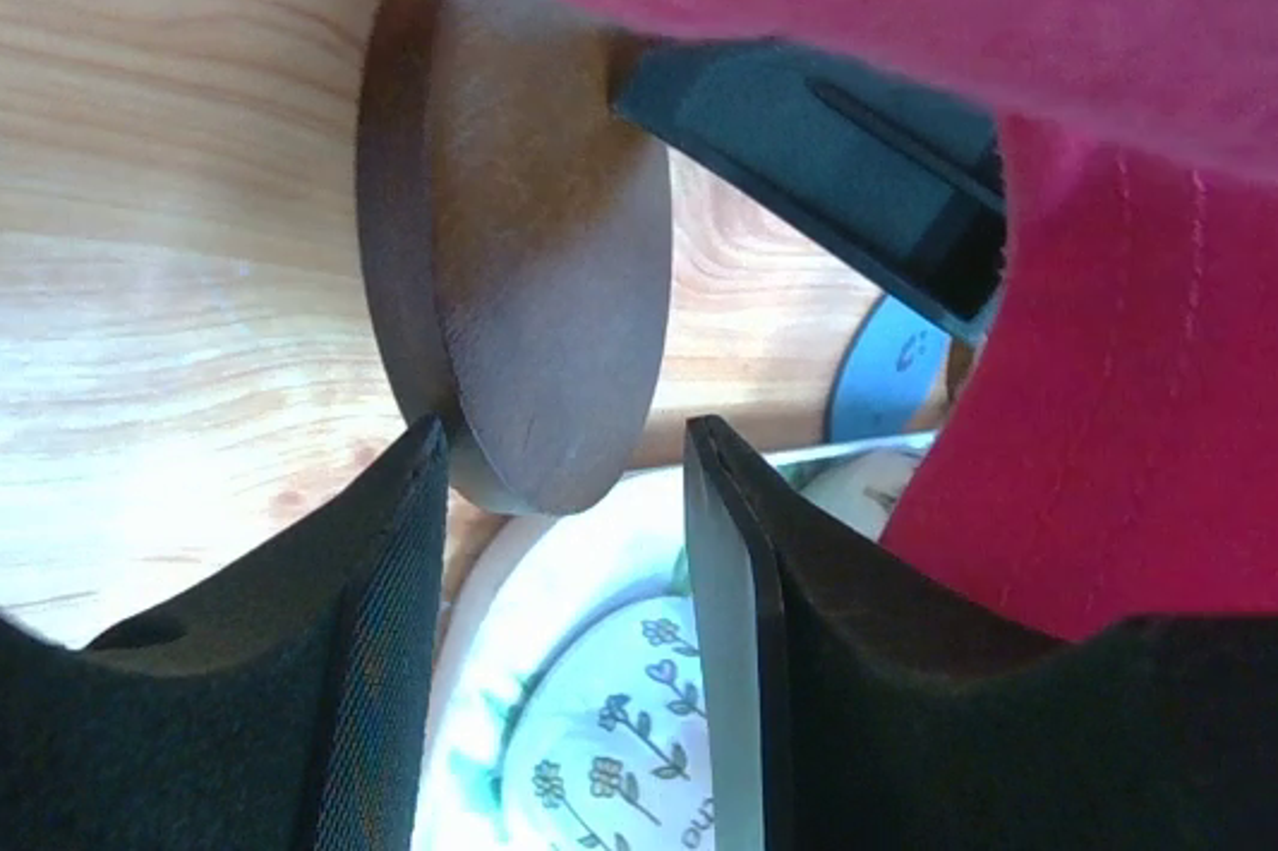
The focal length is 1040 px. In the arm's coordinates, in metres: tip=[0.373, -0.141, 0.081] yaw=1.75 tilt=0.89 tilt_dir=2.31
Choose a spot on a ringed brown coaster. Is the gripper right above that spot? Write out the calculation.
Ringed brown coaster: pixel (511, 190)
Spot straight below the gripper: (311, 265)
Offset right in the picture ~ 0.007 m
Offset up in the picture ~ 0.026 m
Picture right, in the arm's axes = (cos(yaw), sin(yaw)) = (cos(1.75), sin(1.75)) = (-0.178, 0.984)
Picture up, in the arm's axes = (-sin(yaw), cos(yaw)) = (-0.984, -0.178)
Move = offset right * picture right + offset up * picture up = 0.007 * (-0.178, 0.984) + 0.026 * (-0.984, -0.178) = (-0.027, 0.002) m
New position = tip + move = (0.373, -0.141) + (-0.027, 0.002) = (0.346, -0.139) m
Distance to move = sqrt((-0.027)**2 + 0.002**2) = 0.027 m
Lined up (within 0.02 m)? 0.027 >= 0.02, so no
